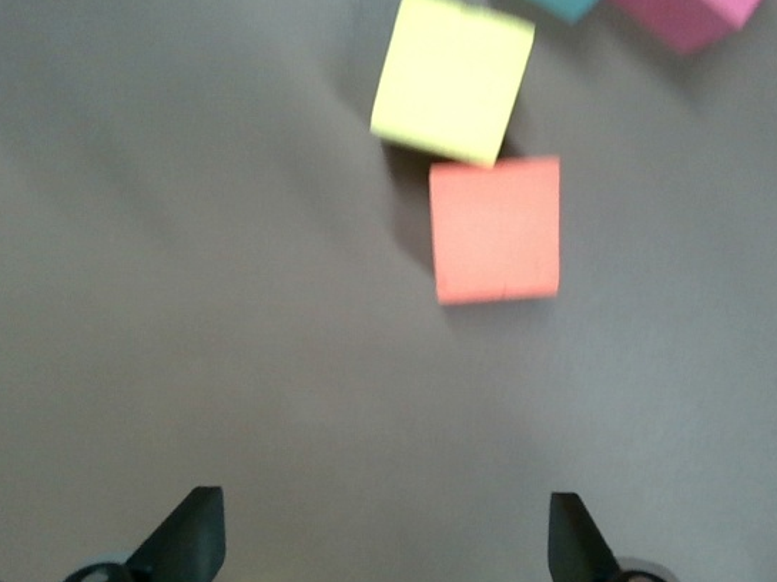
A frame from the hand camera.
Input: To bring the pink block at pixel x=692, y=4 to the middle of the view, should the image content be dragged right or left?
Output: left
Input: If this image were mirrored top-to-bottom, would the pink block at pixel x=692, y=4 then be to the left or right of the yellow block at pixel x=456, y=59?
Output: right
